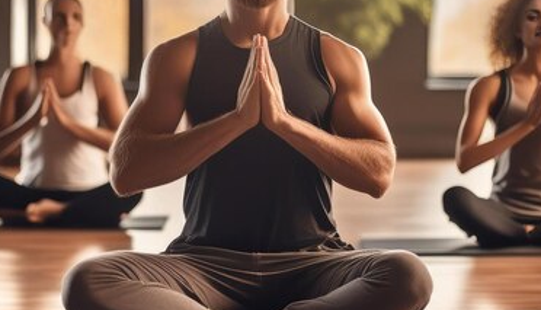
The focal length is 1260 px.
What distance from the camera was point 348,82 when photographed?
286cm

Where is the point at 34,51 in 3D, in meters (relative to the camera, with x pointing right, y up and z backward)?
(-1.71, 0.75, -9.10)

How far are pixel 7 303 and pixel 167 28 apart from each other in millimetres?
5692

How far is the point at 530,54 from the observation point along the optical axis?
4478 millimetres

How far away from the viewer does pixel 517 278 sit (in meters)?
3.93

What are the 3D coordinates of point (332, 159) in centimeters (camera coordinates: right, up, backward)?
(13, -1, -269)

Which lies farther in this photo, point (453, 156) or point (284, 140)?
point (453, 156)

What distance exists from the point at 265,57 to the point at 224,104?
8.0 inches

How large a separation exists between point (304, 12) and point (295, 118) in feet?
17.8

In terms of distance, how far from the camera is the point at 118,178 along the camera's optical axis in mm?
2786

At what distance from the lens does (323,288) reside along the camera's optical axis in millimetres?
2764

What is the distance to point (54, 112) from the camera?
487 cm

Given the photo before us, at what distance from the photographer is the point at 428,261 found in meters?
4.33

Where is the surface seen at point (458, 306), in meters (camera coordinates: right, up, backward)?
(0.52, -0.42, -3.50)

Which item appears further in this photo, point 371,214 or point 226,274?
point 371,214

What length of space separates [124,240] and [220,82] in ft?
6.88

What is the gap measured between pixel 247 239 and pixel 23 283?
1.26 meters

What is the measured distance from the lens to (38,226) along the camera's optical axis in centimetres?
509

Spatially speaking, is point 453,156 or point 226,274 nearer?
point 226,274

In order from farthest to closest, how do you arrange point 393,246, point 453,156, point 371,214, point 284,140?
point 453,156 > point 371,214 > point 393,246 > point 284,140

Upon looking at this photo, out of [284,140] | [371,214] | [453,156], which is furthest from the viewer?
[453,156]

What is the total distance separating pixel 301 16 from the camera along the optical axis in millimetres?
8102

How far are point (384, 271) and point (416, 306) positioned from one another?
0.33 feet
